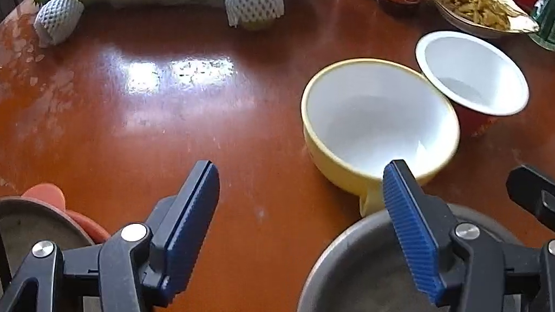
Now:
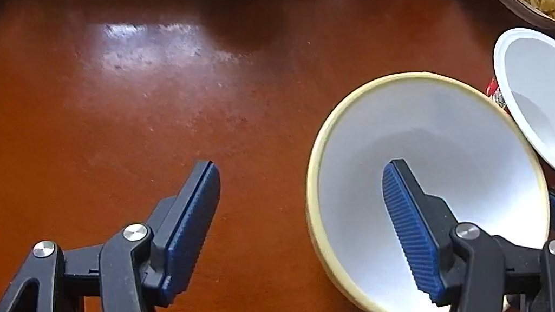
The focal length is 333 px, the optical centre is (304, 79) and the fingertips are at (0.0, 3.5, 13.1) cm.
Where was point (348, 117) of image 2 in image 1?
[317, 89]
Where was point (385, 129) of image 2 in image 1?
[346, 95]
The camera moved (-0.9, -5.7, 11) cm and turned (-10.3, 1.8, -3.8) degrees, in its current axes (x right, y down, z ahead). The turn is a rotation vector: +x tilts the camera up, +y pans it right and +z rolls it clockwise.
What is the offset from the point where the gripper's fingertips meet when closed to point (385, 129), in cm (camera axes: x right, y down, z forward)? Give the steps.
In image 1: (346, 95)
Lens distortion: small
With the camera's turn undone = (346, 95) rotated by (10.3, -1.8, 3.8) degrees = (336, 37)
Disparity in y = 37 - 129 = -92 px
Pixels from centre = 37 - 79 = -42 px
Depth = (focal length · move down - pixels from centre · move ahead) / disparity = (333 · (-5.7) - (-42) · 11) / (-92) = (-1898.1 - (-462)) / (-92) = -1436.1 / (-92) = 15.6 cm
Right of the camera ≈ 4.0 cm
Down from the camera ≈ 2.4 cm
From the fingertips = (right, down, depth) - fingertips = (4.0, 2.4, 15.6) - (0.0, 3.5, 13.1) = (4.0, -1.1, 2.5) cm
Would the fingertips close on that exact spot? no
